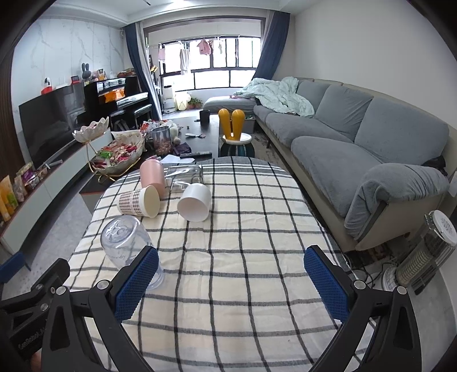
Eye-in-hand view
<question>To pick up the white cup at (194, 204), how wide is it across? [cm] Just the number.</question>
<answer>6.2</answer>
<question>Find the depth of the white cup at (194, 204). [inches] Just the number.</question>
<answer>13.6</answer>
